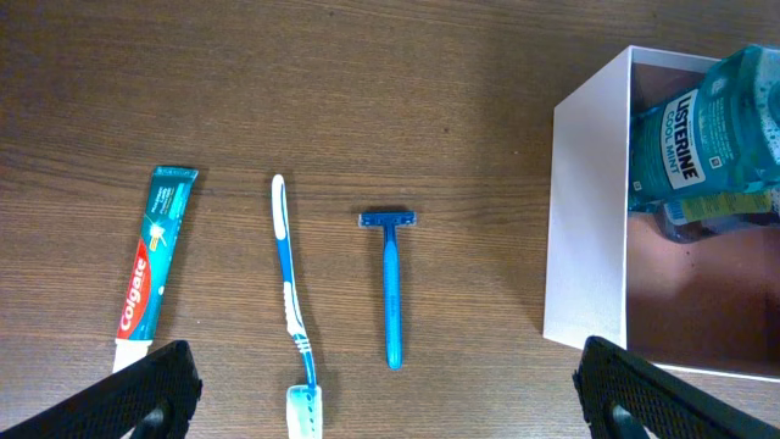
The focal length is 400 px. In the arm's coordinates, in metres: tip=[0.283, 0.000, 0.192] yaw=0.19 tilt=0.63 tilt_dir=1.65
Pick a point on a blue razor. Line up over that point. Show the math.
Blue razor: pixel (388, 220)
Going straight down, the gripper lands at: (366, 312)
Offset right in the image ≈ 0.014 m
Offset up in the image ≈ 0.068 m
Image right, in the arm's axes = (cos(yaw), sin(yaw)) = (cos(0.19), sin(0.19)) = (0.982, 0.189)
Image up, in the arm's axes = (-sin(yaw), cos(yaw)) = (-0.189, 0.982)
Move = offset right × image right + offset up × image up = 0.014 × (0.982, 0.189) + 0.068 × (-0.189, 0.982) = (0.001, 0.069) m
New position = tip + move = (0.283, 0.000) + (0.001, 0.069) = (0.284, 0.069) m
Distance to move = √(0.001² + 0.069²) = 0.069 m
Lined up already (within 0.02 m)? 0.069 ≥ 0.02, so no
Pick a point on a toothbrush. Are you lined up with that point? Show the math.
Toothbrush: pixel (305, 395)
Going straight down, the gripper lands at: (366, 312)
Offset right in the image ≈ -0.041 m
Offset up in the image ≈ -0.056 m
Image right, in the arm's axes = (cos(yaw), sin(yaw)) = (cos(0.19), sin(0.19)) = (0.982, 0.189)
Image up, in the arm's axes = (-sin(yaw), cos(yaw)) = (-0.189, 0.982)
Move = offset right × image right + offset up × image up = -0.041 × (0.982, 0.189) + (-0.056) × (-0.189, 0.982) = (-0.030, -0.063) m
New position = tip + move = (0.283, 0.000) + (-0.030, -0.063) = (0.253, -0.063) m
Distance to move = √((-0.030)² + (-0.063)²) = 0.070 m
Lined up (within 0.02 m)? 0.070 ≥ 0.02, so no
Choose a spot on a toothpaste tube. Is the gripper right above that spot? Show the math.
Toothpaste tube: pixel (172, 178)
Going straight down, the gripper lands at: (366, 312)
Offset right in the image ≈ -0.144 m
Offset up in the image ≈ 0.095 m
Image right, in the arm's axes = (cos(yaw), sin(yaw)) = (cos(0.19), sin(0.19)) = (0.982, 0.189)
Image up, in the arm's axes = (-sin(yaw), cos(yaw)) = (-0.189, 0.982)
Move = offset right × image right + offset up × image up = -0.144 × (0.982, 0.189) + 0.095 × (-0.189, 0.982) = (-0.159, 0.066) m
New position = tip + move = (0.283, 0.000) + (-0.159, 0.066) = (0.124, 0.066) m
Distance to move = √((-0.159)² + 0.066²) = 0.172 m
Lined up (within 0.02 m)? 0.172 ≥ 0.02, so no
